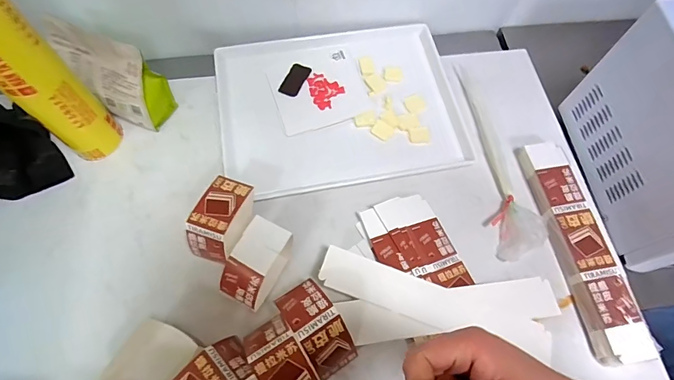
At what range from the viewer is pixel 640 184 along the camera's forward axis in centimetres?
60.2

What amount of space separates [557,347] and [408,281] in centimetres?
23.3

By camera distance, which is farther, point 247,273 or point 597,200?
point 597,200

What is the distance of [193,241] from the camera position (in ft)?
1.89

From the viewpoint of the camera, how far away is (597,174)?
26.56 inches

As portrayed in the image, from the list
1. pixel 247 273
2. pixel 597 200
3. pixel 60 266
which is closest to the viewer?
pixel 247 273

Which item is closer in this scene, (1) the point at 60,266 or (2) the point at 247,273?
(2) the point at 247,273

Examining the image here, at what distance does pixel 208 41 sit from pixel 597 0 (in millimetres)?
855

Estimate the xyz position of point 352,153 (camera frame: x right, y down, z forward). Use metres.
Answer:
(0.027, -0.065, 0.705)

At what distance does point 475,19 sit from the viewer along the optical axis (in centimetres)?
86.2

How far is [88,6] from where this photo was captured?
693 mm

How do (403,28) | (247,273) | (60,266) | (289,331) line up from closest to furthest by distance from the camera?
(289,331) → (247,273) → (60,266) → (403,28)

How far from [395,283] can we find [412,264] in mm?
43

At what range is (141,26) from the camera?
0.74 metres

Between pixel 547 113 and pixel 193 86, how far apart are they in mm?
683

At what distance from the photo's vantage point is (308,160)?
2.276 ft

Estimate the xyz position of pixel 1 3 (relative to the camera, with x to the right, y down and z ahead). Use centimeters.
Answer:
(-37.5, -20.8, 44.4)

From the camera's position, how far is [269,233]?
563mm

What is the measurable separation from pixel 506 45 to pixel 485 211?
16.23 inches

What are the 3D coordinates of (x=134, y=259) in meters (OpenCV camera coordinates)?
(-0.317, 0.109, 0.625)

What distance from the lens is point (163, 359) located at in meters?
0.57

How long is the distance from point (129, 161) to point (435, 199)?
530 mm

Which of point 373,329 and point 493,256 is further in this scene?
point 493,256
